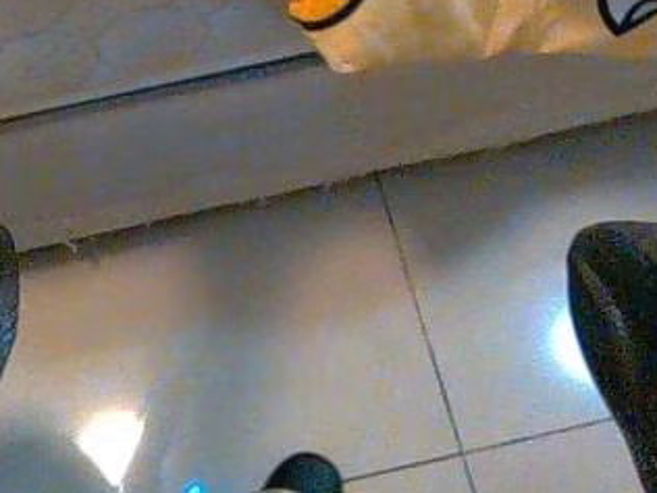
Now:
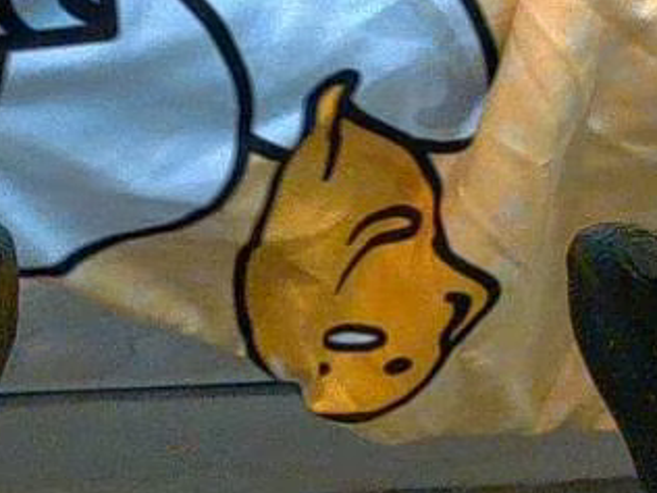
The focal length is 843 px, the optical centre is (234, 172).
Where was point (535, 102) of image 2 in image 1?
out of view
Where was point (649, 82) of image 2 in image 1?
out of view
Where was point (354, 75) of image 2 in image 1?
out of view
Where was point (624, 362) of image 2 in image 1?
on the gripper
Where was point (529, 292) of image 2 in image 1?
out of view
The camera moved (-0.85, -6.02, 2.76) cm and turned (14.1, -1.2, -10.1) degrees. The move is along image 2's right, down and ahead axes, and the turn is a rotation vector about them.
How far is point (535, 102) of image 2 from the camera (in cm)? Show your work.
In image 1: out of view, so can't triangulate
Depth by eye ≈ 30.9 cm
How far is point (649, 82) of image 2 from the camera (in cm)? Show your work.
In image 1: out of view, so can't triangulate
Depth by eye ≈ 30.9 cm
